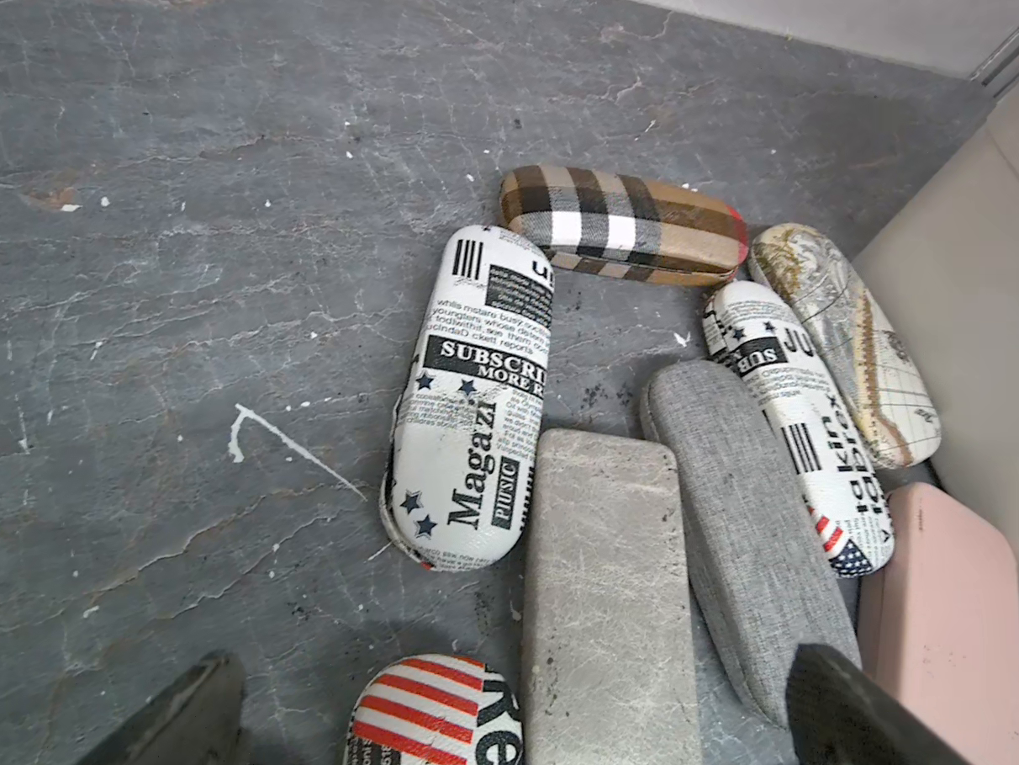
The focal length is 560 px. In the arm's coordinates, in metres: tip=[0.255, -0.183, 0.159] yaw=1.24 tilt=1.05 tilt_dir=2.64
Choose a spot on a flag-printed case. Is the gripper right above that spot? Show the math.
Flag-printed case: at (440, 764)
Spot straight below the gripper: (425, 722)
Gap right in the image ≈ 0.007 m
Gap up in the image ≈ -0.011 m
Image right, in the arm's axes = (cos(yaw), sin(yaw)) = (cos(1.24), sin(1.24)) = (0.325, 0.946)
Image up, in the arm's axes = (-sin(yaw), cos(yaw)) = (-0.946, 0.325)
Move = gap right × image right + gap up × image up = 0.007 × (0.325, 0.946) + (-0.011) × (-0.946, 0.325) = (0.013, 0.003) m
Goal = tip + move = (0.255, -0.183) + (0.013, 0.003) = (0.268, -0.180) m
Distance to move = √(0.013² + 0.003²) = 0.013 m
Lined up (within 0.02 m)? 0.013 < 0.02, so yes
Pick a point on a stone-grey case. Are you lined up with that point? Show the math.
Stone-grey case: at (607, 634)
Spot straight below the gripper: (425, 722)
Gap right in the image ≈ 0.069 m
Gap up in the image ≈ 0.028 m
Image right, in the arm's axes = (cos(yaw), sin(yaw)) = (cos(1.24), sin(1.24)) = (0.325, 0.946)
Image up, in the arm's axes = (-sin(yaw), cos(yaw)) = (-0.946, 0.325)
Move = gap right × image right + gap up × image up = 0.069 × (0.325, 0.946) + 0.028 × (-0.946, 0.325) = (-0.004, 0.074) m
Goal = tip + move = (0.255, -0.183) + (-0.004, 0.074) = (0.251, -0.109) m
Distance to move = √((-0.004)² + 0.074²) = 0.074 m
Lined up (within 0.02 m)? 0.074 ≥ 0.02, so no
